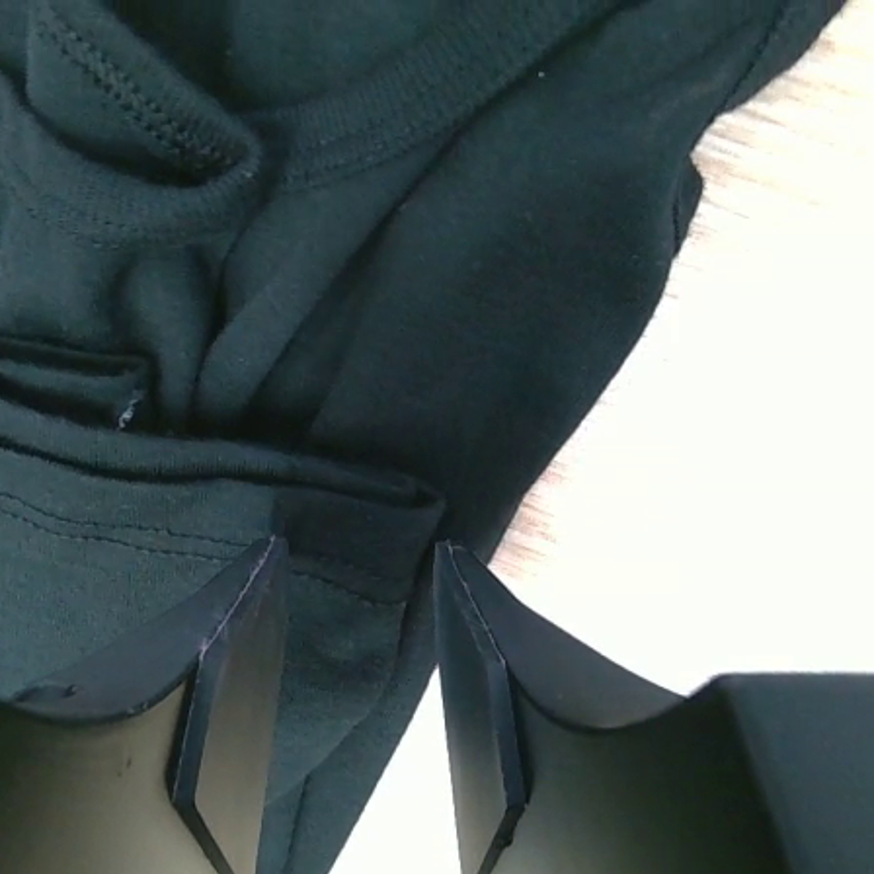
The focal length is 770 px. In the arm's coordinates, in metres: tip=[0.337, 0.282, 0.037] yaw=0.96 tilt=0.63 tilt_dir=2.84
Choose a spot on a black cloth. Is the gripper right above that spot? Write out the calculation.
Black cloth: pixel (231, 274)
Where the gripper would land: (356, 557)
Gap right in the picture ≈ -0.026 m
Gap up in the picture ≈ 0.053 m
Picture right, in the arm's axes = (cos(yaw), sin(yaw)) = (cos(0.96), sin(0.96)) = (0.574, 0.819)
Picture up, in the arm's axes = (-sin(yaw), cos(yaw)) = (-0.819, 0.574)
Move = gap right × picture right + gap up × picture up = -0.026 × (0.574, 0.819) + 0.053 × (-0.819, 0.574) = (-0.058, 0.009) m
Target = tip + move = (0.337, 0.282) + (-0.058, 0.009) = (0.279, 0.291) m
Length of the move = √((-0.058)² + 0.009²) = 0.059 m
Lined up (within 0.02 m)? 0.059 ≥ 0.02, so no
